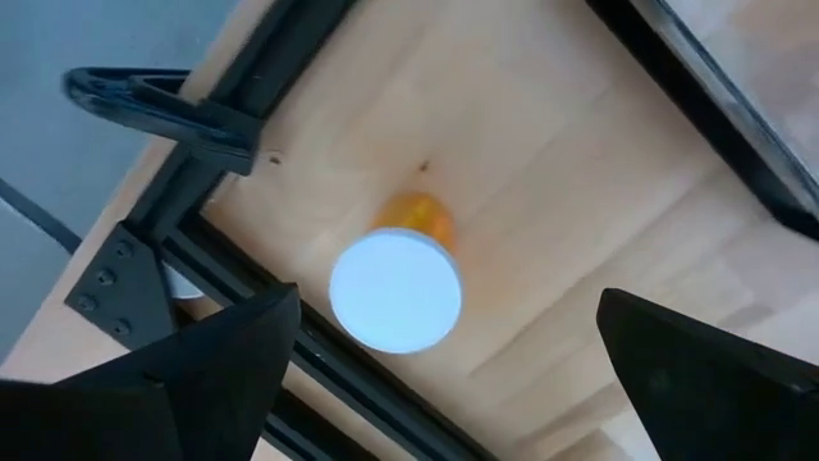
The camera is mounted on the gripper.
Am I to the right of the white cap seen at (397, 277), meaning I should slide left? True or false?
True
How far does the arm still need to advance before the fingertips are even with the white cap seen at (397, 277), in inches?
1
